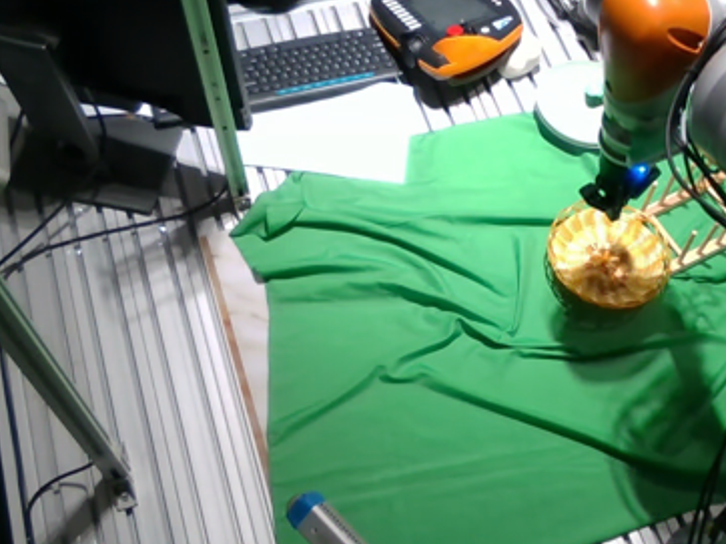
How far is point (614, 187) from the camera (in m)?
1.30
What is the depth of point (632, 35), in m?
1.01
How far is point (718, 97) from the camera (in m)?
0.91
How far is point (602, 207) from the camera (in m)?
1.33
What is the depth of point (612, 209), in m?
1.35
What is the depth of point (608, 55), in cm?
106.4
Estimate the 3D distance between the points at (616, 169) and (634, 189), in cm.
8.5
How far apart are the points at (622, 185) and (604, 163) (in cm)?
4.9
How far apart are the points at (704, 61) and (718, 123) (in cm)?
17.4
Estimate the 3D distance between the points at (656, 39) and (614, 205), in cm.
37.0
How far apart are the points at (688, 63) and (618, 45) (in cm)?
8.3
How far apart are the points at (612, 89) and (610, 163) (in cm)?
15.1
